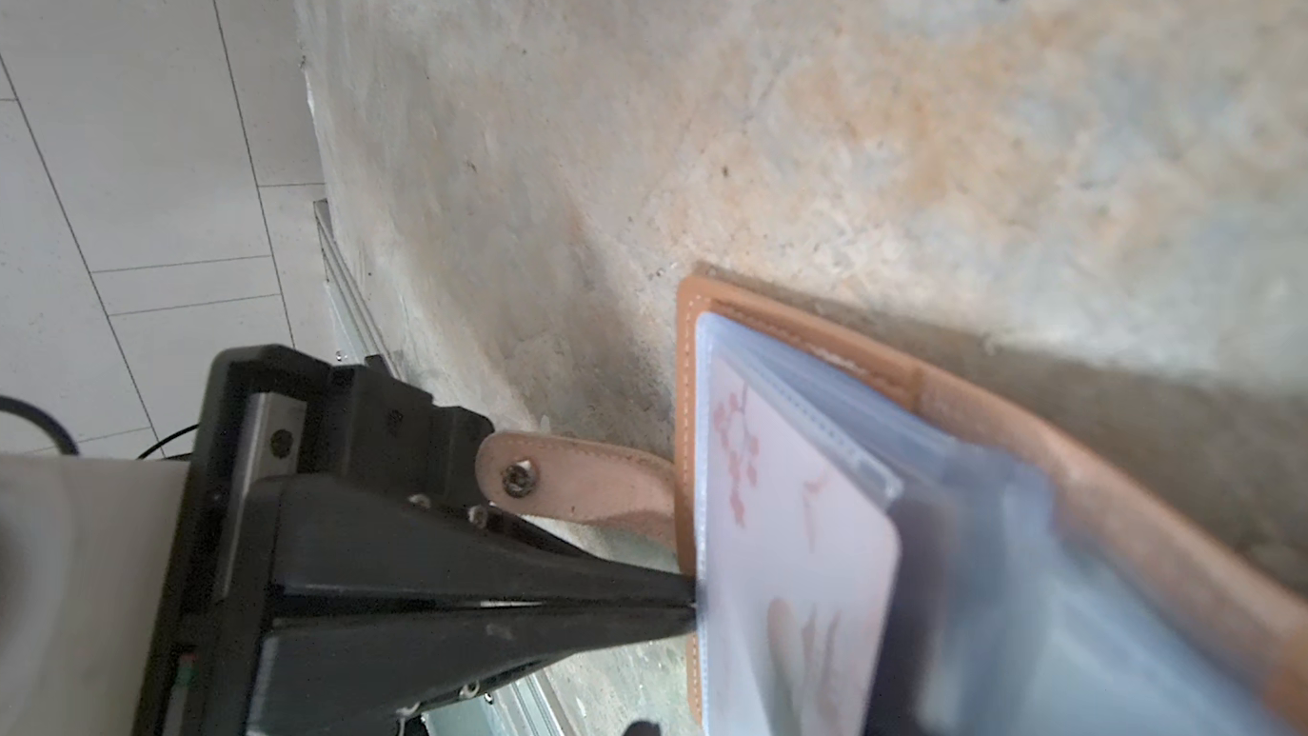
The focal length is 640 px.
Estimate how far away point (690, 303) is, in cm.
12.4
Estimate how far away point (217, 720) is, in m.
0.12
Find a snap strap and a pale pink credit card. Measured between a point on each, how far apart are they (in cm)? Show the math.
Snap strap: pixel (542, 485), depth: about 16.2 cm
Pale pink credit card: pixel (798, 567), depth: about 8.9 cm
Gap across the image: about 5.7 cm
Depth gap = 16.2 - 8.9 = 7.3 cm
Total distance = sqrt(gap across the image^2 + depth gap^2) = sqrt(5.7^2 + 7.3^2) = 9.3 cm
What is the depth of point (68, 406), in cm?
55.8
